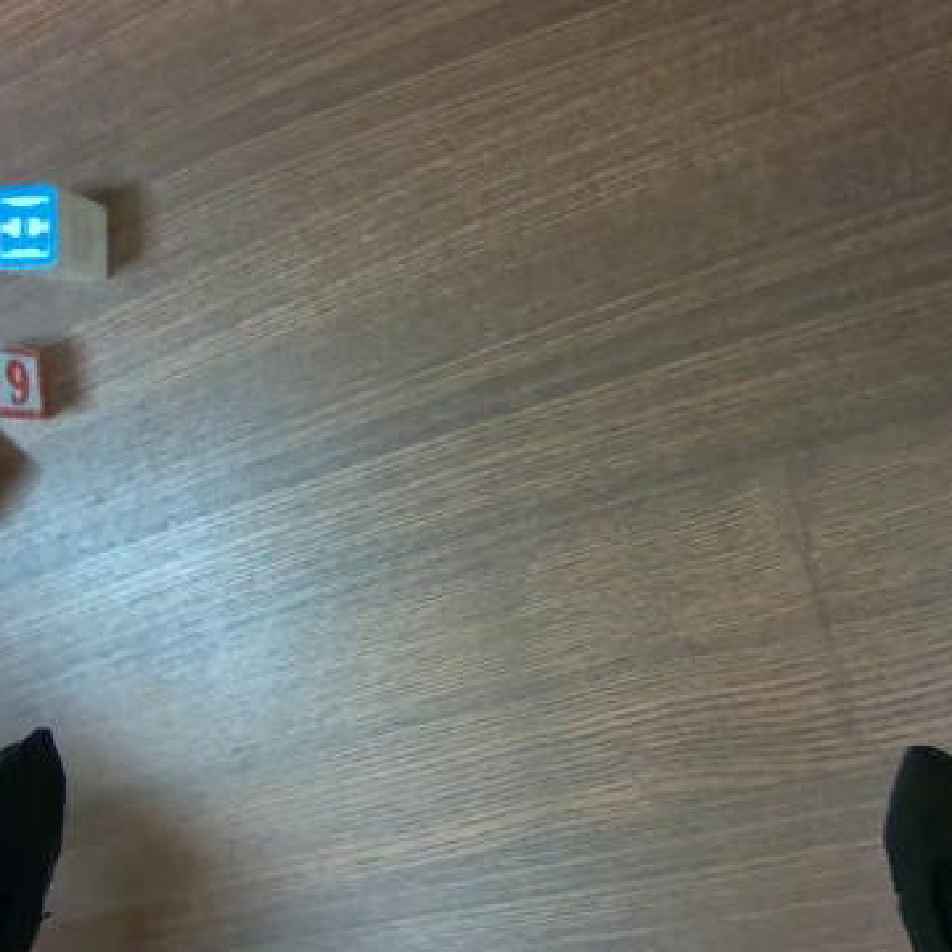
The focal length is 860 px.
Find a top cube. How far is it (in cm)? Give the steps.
Pixel: (46, 220)
Opposite edges: (47, 183), (47, 273)
Size in the image = 273 - 183 = 90 px
Physical size ≈ 3.3 cm
Distance from the camera = focal length × physical size / size in the image = 860 × 3.3 / 90 = 31.5 cm
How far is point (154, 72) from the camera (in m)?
0.337
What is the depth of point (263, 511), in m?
0.333
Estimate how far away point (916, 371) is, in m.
0.277
